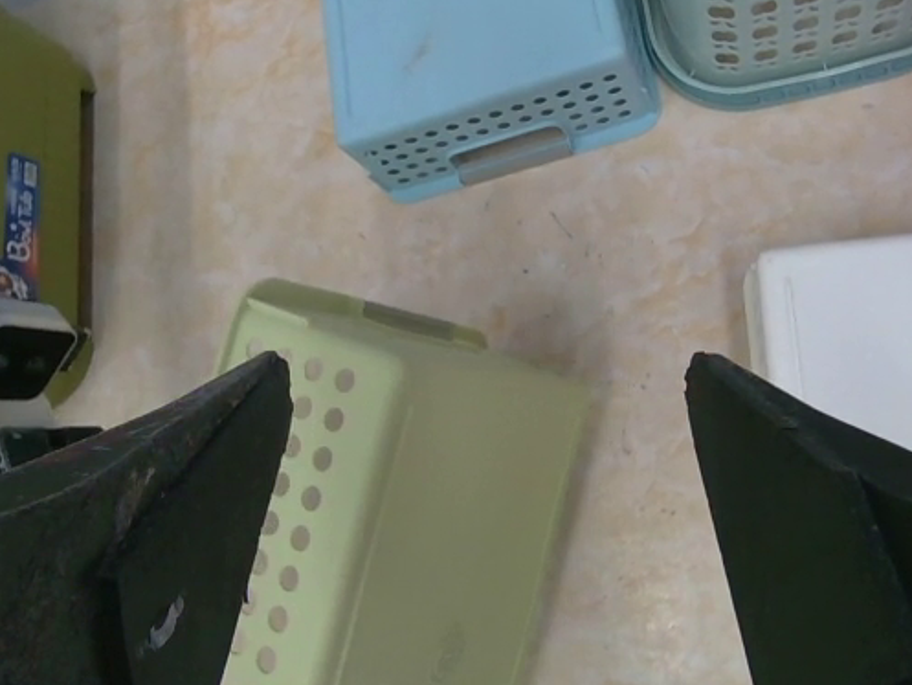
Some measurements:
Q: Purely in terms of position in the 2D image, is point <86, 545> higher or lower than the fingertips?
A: In the 2D image, point <86, 545> appears lower than the fingertips.
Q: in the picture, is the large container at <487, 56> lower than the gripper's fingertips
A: No.
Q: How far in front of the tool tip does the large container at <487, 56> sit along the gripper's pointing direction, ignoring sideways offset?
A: Close to 29.7 cm.
